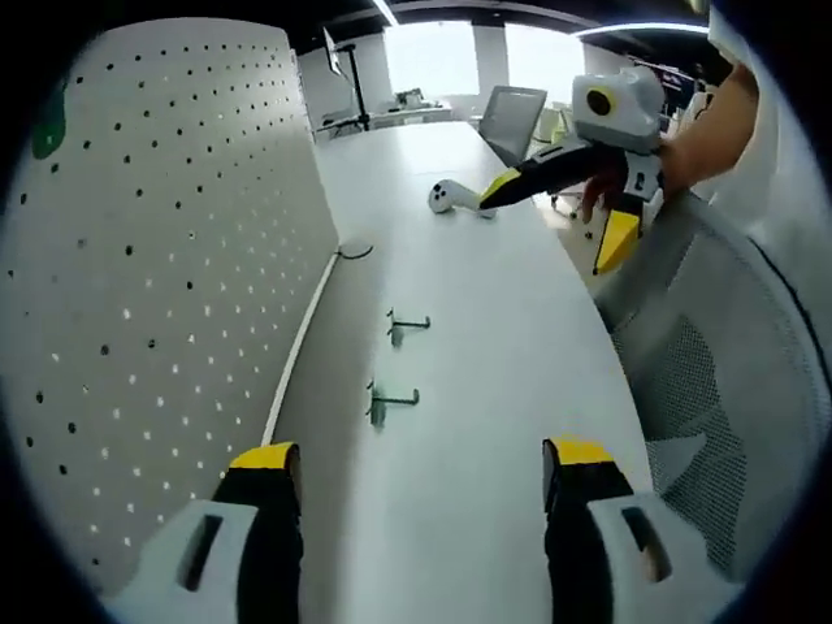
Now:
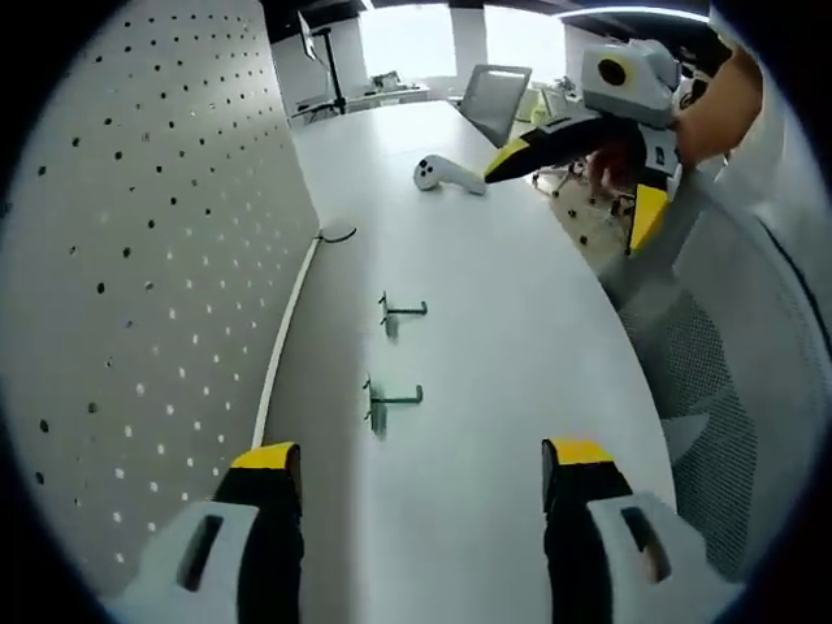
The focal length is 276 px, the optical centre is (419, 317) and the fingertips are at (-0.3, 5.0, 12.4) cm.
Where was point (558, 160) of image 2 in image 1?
[552, 187]
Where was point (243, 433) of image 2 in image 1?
[256, 426]
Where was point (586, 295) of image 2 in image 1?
[582, 316]
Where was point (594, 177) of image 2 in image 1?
[586, 203]
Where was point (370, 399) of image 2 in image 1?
[372, 398]
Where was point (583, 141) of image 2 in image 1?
[575, 169]
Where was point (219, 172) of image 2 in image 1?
[232, 180]
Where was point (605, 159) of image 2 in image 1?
[599, 185]
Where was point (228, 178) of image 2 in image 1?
[242, 187]
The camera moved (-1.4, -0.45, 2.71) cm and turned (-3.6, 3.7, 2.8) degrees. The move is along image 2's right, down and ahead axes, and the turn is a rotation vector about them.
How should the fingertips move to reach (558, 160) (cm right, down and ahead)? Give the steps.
In image 1: (552, 187)
Lens distortion: too large to triangulate
Estimated depth: about 17.4 cm
Right of the camera: about 11.1 cm
Down from the camera: about -12.6 cm
From the fingertips = (right, down, depth) - fingertips = (11.1, -12.6, 17.4) - (-0.3, 5.0, 12.4) = (11.4, -17.6, 5.0) cm
Between the fingers? no
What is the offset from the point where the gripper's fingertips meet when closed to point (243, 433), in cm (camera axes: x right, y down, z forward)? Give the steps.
In image 1: (256, 426)
Lens distortion: too large to triangulate
Estimated depth: about 17.4 cm
Right of the camera: about -14.1 cm
Down from the camera: about 9.3 cm
From the fingertips = (right, down, depth) - fingertips = (-14.1, 9.3, 17.4) - (-0.3, 5.0, 12.4) = (-13.8, 4.3, 5.0) cm
Between the fingers? no
